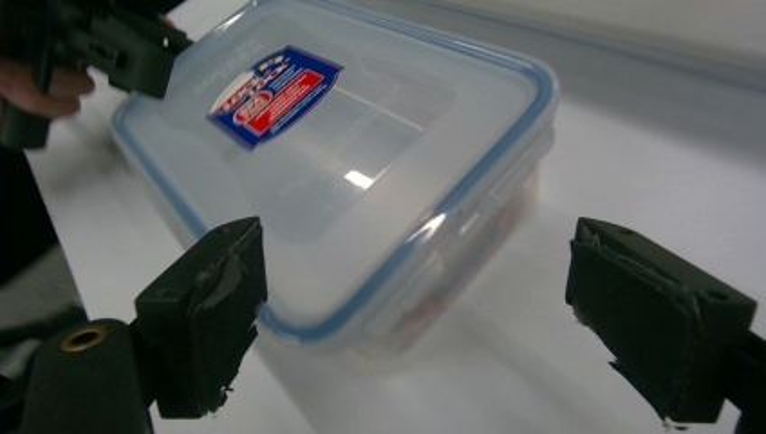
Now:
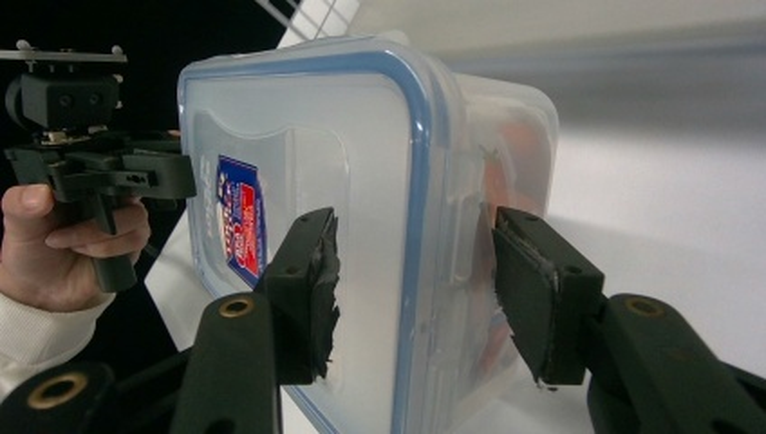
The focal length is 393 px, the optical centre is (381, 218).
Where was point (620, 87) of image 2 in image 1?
[620, 79]
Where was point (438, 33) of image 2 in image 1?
out of view
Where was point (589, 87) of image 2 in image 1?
[594, 71]
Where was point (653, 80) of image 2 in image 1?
[649, 82]
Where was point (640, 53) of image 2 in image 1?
[645, 57]
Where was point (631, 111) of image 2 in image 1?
[624, 100]
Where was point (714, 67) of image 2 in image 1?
[700, 87]
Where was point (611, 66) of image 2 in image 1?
[617, 60]
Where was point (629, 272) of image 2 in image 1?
hidden
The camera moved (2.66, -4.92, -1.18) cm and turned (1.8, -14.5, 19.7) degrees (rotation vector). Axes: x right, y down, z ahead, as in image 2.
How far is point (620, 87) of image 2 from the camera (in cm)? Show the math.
In image 1: (620, 79)
Lens distortion: small
Without the rotation = (620, 79) rotated by (-1.8, 14.5, -19.7) degrees = (700, -37)
Shift in y = -37 − 87 = -124 px
Pixels from centre = -37 − 218 = -255 px
Depth = (focal length × move down − pixels from centre × move ahead) ÷ shift = (393 × (-4.92) − (-255) × (-1.18)) ÷ (-124) = (-1933.56 − 300.9) ÷ (-124) = -2234.46 ÷ (-124) = 18.0 cm
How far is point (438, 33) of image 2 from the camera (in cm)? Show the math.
In image 1: out of view, so can't triangulate
Depth ≈ 27.5 cm
